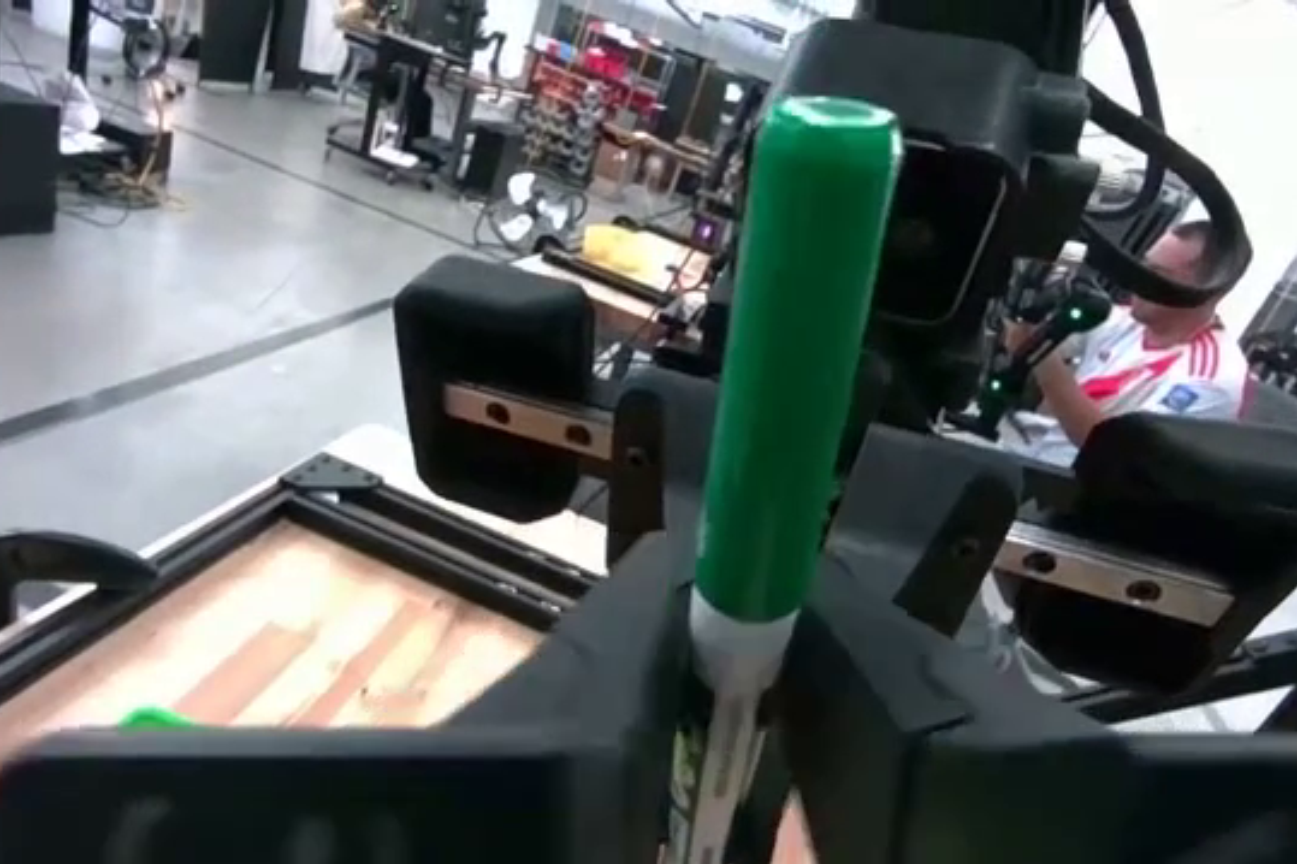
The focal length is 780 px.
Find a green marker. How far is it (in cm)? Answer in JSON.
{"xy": [831, 143], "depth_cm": 5.7}
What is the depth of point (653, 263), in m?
1.92
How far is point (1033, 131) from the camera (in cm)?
14.3
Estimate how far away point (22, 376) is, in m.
2.17
